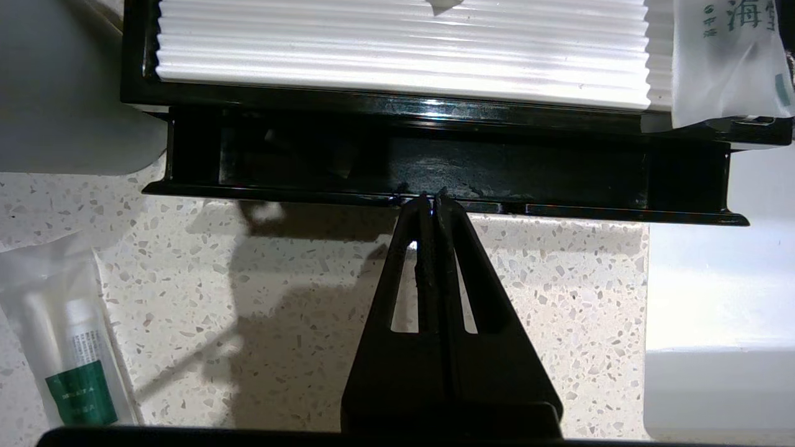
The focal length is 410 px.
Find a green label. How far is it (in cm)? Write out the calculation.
Location: (78, 385)
Opposite edges: (57, 407), (108, 390)
Apparent size = √((108 − 57)² + (407 − 390)²) = 54 px
Actual size ≈ 2.4 cm
Depth = focal length × actual size ÷ apparent size = 410 × 2.4 ÷ 54 = 18.2 cm
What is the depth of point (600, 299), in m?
0.20
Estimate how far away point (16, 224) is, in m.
0.18
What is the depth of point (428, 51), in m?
0.13
